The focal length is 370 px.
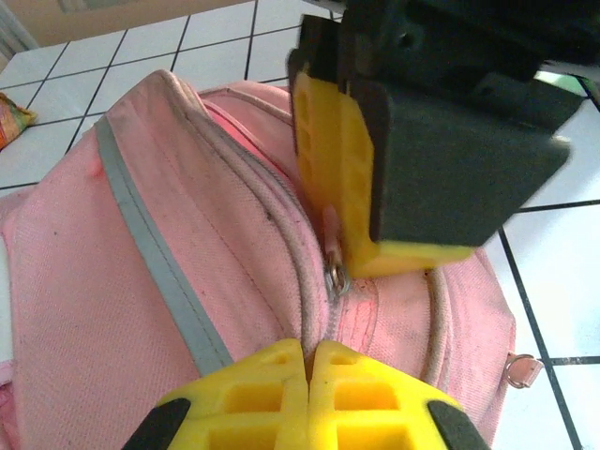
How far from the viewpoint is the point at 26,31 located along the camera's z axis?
602 millimetres

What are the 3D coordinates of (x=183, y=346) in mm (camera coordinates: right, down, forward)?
(-39, 40, 125)

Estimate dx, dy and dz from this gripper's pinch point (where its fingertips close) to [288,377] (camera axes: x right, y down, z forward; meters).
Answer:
(-0.003, -0.005, -0.022)

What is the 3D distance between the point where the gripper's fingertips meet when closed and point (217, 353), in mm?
35

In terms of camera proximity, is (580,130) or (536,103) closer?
(536,103)

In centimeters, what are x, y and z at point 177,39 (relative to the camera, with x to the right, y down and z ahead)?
(-16.1, -25.1, 49.3)

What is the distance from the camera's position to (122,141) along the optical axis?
6.98 inches

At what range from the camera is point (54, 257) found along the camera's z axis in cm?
16.8

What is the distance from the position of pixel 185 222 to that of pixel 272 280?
0.162 feet

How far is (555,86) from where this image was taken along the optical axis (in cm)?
8.8

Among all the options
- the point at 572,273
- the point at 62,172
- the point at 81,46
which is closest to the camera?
the point at 62,172

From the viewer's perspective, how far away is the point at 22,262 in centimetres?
17.2

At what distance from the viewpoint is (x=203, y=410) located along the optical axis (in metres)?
0.061

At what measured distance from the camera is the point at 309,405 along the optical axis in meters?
0.064

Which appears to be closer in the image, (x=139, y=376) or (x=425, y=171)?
(x=425, y=171)

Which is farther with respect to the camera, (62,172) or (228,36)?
(228,36)

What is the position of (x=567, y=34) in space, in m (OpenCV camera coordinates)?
(0.053, -0.038, 0.072)

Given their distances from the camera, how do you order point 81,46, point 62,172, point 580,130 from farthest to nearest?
point 81,46, point 580,130, point 62,172

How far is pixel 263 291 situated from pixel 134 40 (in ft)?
1.770

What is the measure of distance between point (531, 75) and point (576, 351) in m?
0.184

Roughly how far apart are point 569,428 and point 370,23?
215 mm

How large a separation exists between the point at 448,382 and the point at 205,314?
0.262 ft

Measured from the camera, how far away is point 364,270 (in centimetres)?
11.1

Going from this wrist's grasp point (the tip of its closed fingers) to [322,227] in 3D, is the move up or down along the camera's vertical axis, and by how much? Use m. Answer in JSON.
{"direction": "up", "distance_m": 0.034}

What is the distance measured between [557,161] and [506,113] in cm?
1.9

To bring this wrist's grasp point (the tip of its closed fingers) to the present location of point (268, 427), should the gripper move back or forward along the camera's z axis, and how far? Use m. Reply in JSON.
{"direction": "back", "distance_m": 0.036}

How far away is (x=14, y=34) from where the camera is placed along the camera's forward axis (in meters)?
0.593
